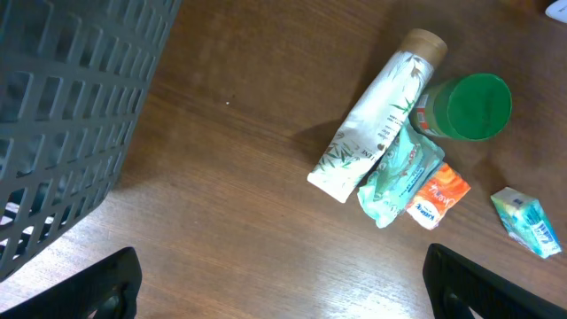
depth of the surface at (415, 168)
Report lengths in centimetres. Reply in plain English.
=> About 33.0 centimeters from the camera.
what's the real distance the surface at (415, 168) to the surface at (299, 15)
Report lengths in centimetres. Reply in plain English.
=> 22.6 centimeters or so.
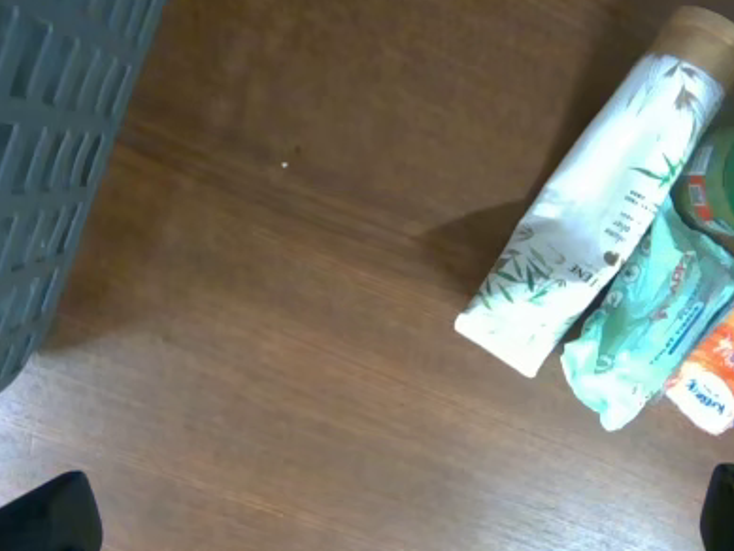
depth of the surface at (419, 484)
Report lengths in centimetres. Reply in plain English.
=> About 38.3 centimeters from the camera.
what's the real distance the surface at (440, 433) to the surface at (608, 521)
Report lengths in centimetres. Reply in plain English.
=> 12.6 centimeters or so.
